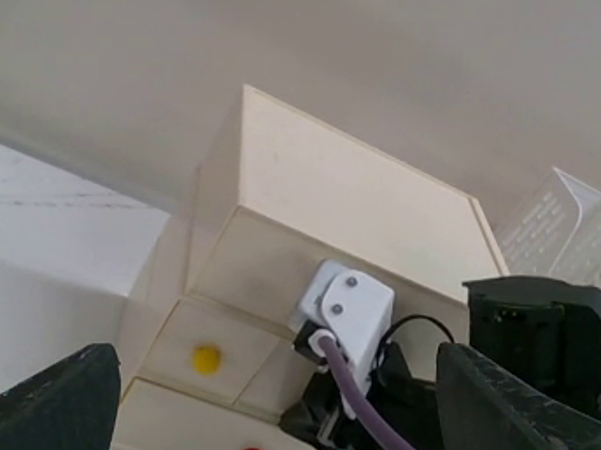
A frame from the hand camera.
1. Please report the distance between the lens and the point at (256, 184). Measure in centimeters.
42.3
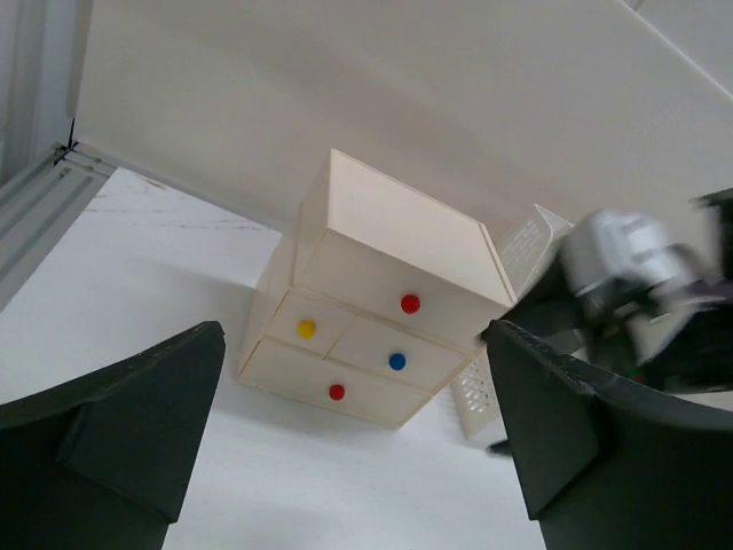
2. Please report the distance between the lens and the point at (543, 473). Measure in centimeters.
10.4
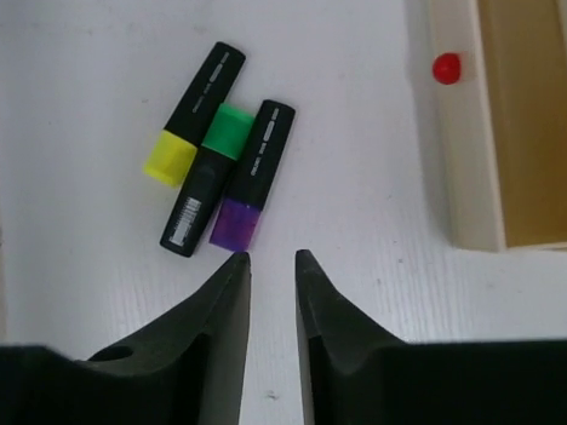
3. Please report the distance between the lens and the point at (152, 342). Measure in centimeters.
8.1
